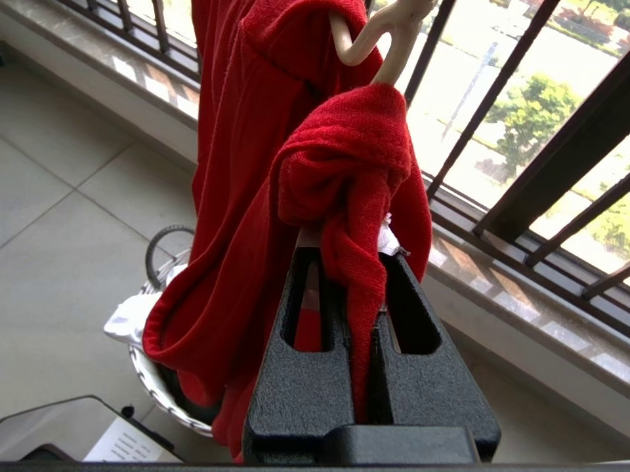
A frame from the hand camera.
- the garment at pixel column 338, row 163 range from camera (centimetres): 10.8
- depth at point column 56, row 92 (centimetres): 139.8
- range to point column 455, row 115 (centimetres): 81.8
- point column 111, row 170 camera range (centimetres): 127.0
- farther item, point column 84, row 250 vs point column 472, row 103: point column 84, row 250
